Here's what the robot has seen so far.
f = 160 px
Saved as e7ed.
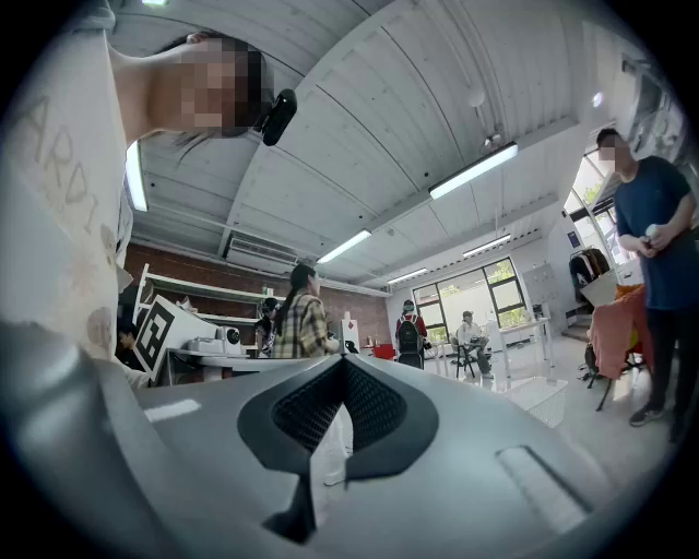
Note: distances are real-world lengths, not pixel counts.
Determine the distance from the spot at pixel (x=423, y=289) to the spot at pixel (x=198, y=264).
It's about 6.52 metres.

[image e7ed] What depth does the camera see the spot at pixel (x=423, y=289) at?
Approximately 5.75 metres.

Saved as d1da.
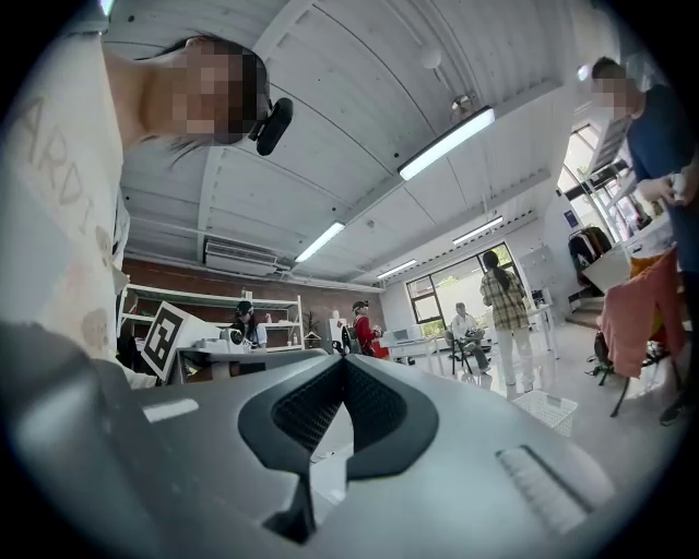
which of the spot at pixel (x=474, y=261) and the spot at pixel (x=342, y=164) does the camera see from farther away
The spot at pixel (x=474, y=261), it's more distant.

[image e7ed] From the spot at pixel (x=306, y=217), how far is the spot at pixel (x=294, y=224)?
The distance is about 0.26 metres.

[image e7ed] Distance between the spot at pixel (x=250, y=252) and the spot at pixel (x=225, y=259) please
I get 0.77 metres.

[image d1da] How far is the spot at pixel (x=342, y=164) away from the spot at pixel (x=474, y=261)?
My estimate is 4.87 metres.

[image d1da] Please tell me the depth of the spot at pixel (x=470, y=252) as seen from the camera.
Somewhere near 4.42 metres.

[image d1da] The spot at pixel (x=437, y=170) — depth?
1.93 metres.

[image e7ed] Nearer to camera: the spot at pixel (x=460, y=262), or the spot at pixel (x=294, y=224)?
I'd say the spot at pixel (x=294, y=224).

